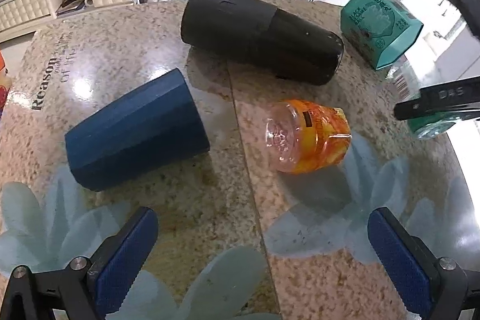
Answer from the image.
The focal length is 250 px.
Find the carton at pixel (380, 27) in the image. Is the flask to the right or left of it?
(1) left (2) right
1

The carton at pixel (380, 27) is fixed in place. Closer to the camera or farther from it: which way does the faceted cup have to go to reach it?
(1) farther (2) closer
1

The small bottle is where the carton at pixel (380, 27) needs to go. Does it have to move closer to the camera or farther from the camera?
(1) closer (2) farther
1

The faceted cup is the target. Which way does the carton at pixel (380, 27) have to move in the image to reach it, right or left?
(1) right (2) left
2

